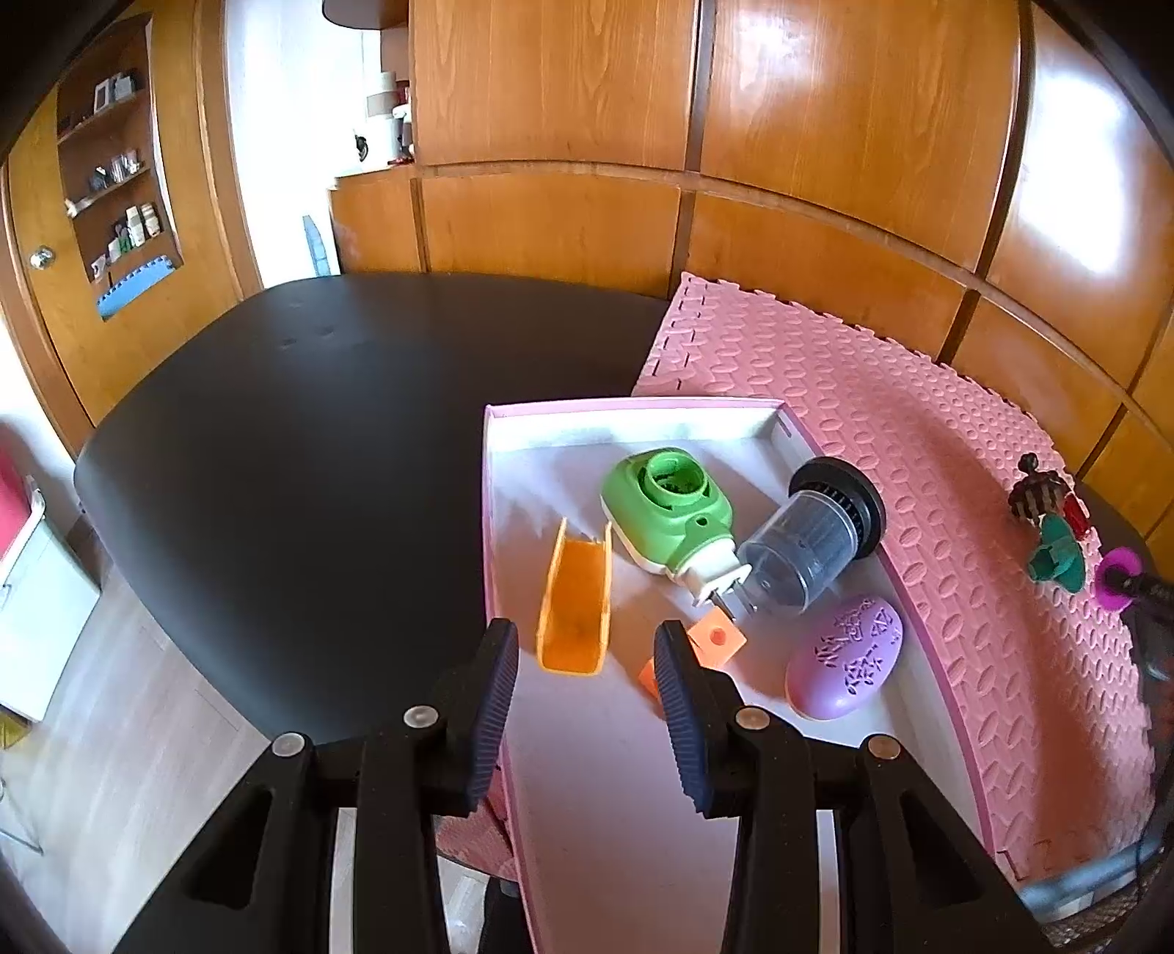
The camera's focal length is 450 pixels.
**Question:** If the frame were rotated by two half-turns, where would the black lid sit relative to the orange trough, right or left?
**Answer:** Right

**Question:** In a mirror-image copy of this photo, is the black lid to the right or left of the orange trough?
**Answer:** Left

